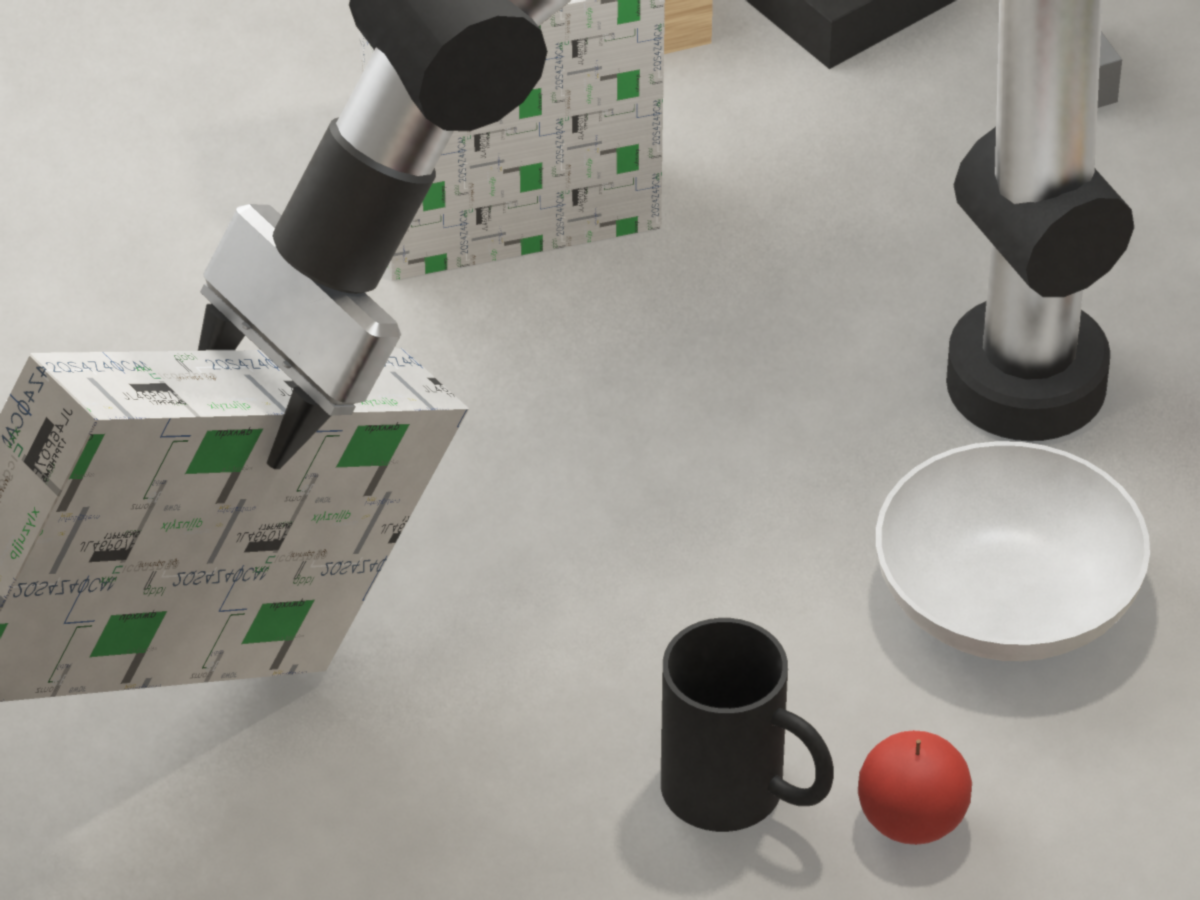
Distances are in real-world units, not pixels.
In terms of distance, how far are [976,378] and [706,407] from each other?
0.16 meters

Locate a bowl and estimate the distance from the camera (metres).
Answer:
[1012,550], 2.683 metres

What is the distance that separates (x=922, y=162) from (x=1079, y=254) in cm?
27.5

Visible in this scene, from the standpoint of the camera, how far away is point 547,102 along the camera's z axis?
2765mm

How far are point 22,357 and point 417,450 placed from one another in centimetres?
35.6

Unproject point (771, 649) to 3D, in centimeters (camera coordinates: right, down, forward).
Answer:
(9.1, 10.6, 251.6)

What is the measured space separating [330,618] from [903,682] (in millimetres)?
318

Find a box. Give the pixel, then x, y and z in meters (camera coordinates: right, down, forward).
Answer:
(195, 517), at (-0.207, 0.034, 2.429)

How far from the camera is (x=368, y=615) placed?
265.4 cm

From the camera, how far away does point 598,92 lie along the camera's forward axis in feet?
9.09

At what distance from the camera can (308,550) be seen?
8.277 ft

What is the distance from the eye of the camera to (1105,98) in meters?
2.94

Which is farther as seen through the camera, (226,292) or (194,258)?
(194,258)

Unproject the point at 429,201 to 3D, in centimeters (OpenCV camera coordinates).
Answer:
(-10.0, -14.6, 279.6)

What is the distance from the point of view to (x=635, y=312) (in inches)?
110.94

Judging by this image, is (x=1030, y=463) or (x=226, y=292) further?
(x=1030, y=463)

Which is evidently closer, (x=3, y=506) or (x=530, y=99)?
(x=3, y=506)

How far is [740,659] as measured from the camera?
2.54 meters

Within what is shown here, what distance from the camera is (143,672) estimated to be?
2486 millimetres
